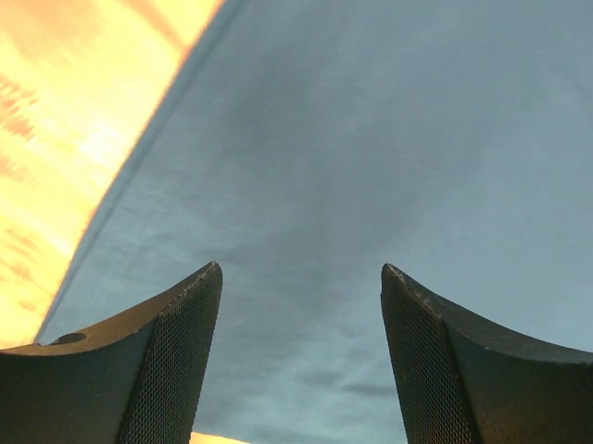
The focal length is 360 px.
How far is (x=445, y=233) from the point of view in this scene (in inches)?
10.49

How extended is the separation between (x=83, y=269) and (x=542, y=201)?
1.070 feet

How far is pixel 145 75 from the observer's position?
7.30 inches

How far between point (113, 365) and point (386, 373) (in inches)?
10.84

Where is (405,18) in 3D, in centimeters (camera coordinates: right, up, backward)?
(5.9, 12.0, -20.8)

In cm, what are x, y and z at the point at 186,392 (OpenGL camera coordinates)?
(-3.4, -4.9, -10.4)

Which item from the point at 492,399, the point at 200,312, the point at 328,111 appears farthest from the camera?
the point at 328,111

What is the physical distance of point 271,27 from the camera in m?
0.192

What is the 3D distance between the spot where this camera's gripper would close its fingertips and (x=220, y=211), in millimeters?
90

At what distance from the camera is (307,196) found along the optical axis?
0.754 feet

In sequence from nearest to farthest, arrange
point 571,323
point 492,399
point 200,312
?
point 492,399 < point 200,312 < point 571,323

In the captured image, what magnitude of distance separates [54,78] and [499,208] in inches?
11.57

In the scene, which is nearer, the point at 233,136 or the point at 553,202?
the point at 233,136

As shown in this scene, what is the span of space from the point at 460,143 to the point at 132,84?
20.5 cm

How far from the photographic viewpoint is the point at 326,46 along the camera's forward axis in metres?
0.203

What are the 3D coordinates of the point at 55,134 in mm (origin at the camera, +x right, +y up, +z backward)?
(-127, 46, -184)

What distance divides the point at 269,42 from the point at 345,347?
217 millimetres

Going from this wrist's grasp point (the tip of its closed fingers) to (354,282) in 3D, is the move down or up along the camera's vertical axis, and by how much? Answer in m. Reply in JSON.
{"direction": "down", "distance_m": 0.021}

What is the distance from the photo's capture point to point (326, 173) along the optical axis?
0.228 m

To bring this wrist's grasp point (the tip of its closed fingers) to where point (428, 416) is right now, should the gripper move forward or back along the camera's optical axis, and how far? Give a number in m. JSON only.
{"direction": "back", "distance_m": 0.058}

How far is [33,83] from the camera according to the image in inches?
6.88

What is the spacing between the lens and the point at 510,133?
0.251 meters

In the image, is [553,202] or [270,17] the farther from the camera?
[553,202]

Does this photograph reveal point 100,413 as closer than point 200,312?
Yes

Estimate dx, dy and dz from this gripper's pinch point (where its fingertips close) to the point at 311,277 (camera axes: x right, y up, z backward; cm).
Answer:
(0.7, -1.6, -10.1)

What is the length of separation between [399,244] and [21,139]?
23.3cm

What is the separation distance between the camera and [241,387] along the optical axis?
0.267m
